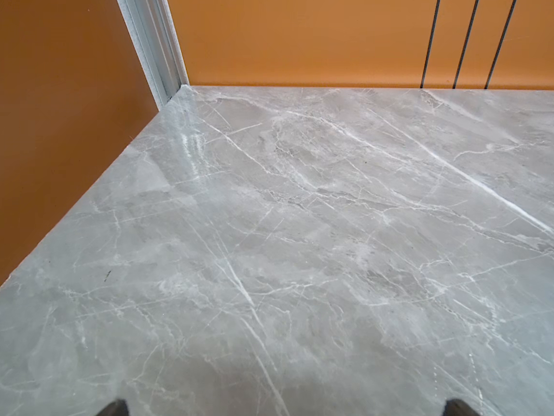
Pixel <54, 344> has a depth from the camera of 7.8 in.
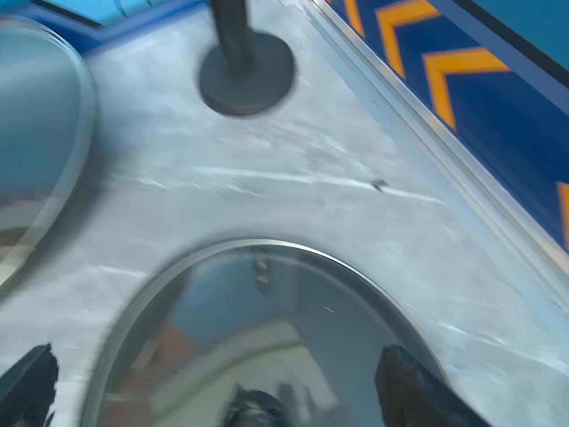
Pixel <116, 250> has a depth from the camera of 11.6 in.
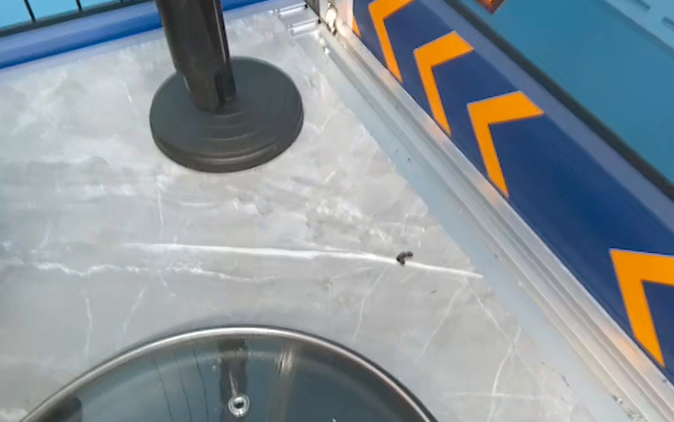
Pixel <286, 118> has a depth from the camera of 17.3 in.
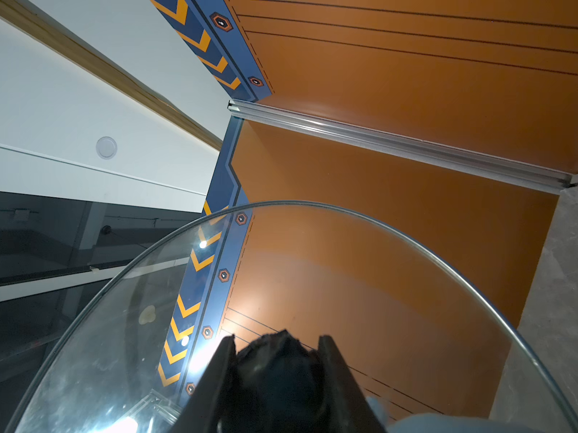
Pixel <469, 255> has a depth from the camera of 26.8 in.
